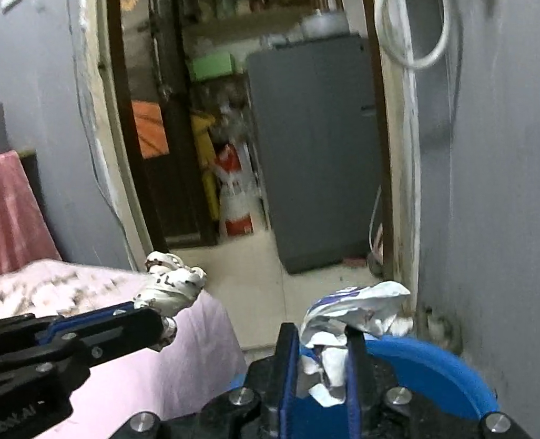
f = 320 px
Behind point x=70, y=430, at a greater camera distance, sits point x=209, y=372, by 5.6 inches.
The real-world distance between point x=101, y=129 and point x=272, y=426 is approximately 31.7 inches.
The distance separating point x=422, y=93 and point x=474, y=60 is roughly 6.4 inches.
